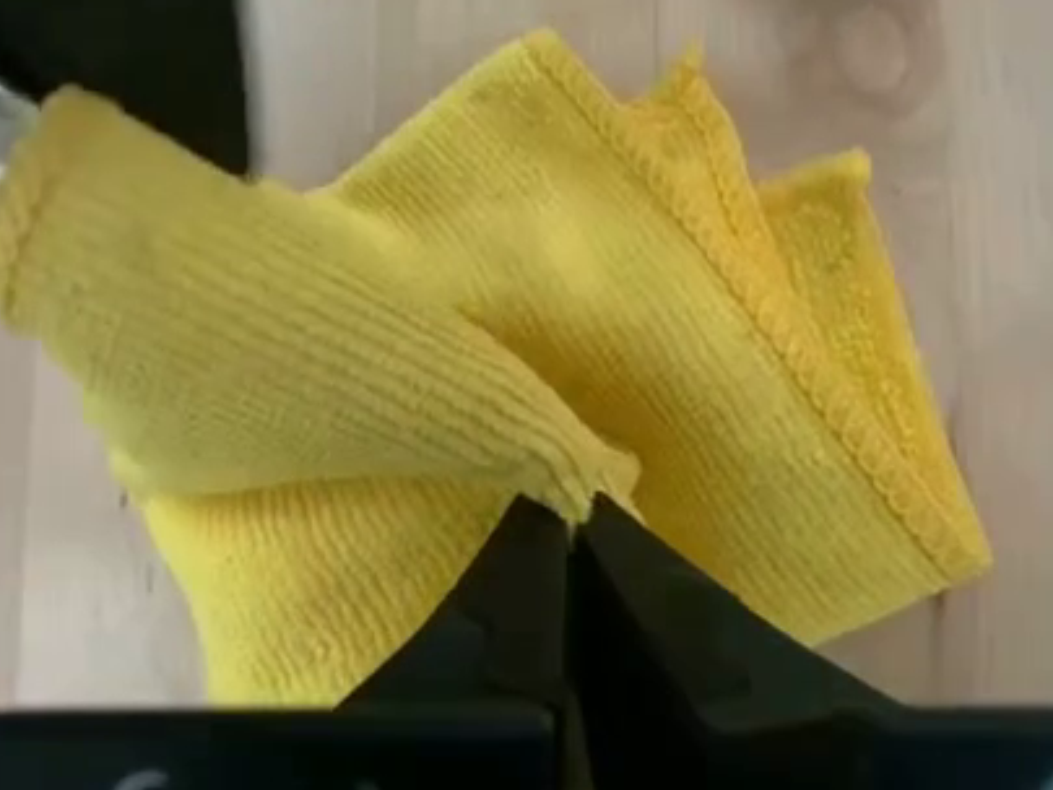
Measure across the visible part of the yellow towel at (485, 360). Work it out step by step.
Real size: about 11.5 cm
Edges: (87, 411), (900, 308)
Size in pixels = sqrt((900 - 87)^2 + (411 - 308)^2) = 819 px
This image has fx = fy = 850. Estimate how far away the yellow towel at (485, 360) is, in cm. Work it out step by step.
Depth = focal length * real size / size in pixels = 850 * 11.5 / 819 = 11.9 cm
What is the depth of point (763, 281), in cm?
12.4
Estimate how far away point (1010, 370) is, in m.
0.124
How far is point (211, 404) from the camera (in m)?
0.103
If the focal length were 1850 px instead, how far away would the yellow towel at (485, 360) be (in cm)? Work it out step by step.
Depth = focal length * real size / size in pixels = 1850 * 11.5 / 819 = 26.0 cm
